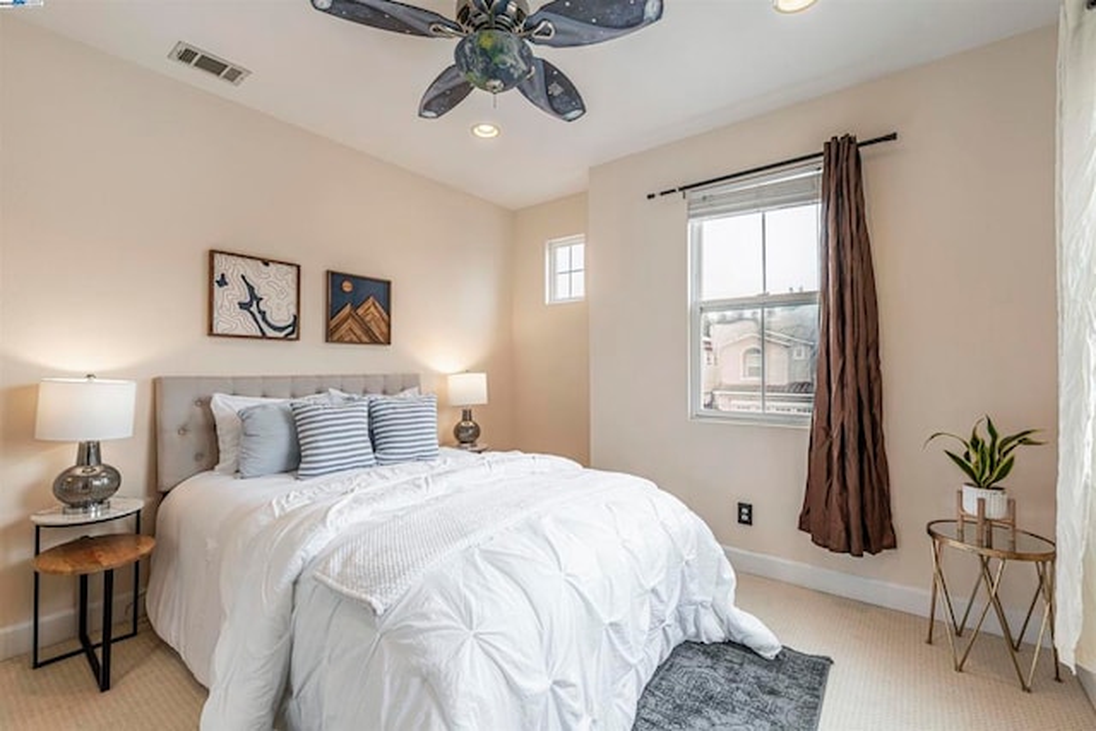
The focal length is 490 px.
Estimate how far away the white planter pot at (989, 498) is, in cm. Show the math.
Opposite edges: (961, 499), (1008, 505)
Actual span ≈ 19.2 cm
Apparent span = √((1008 - 961)² + (505 - 499)²) = 47 px
Depth = focal length · actual span / apparent span = 490 · 19.2 / 47 = 200.2 cm
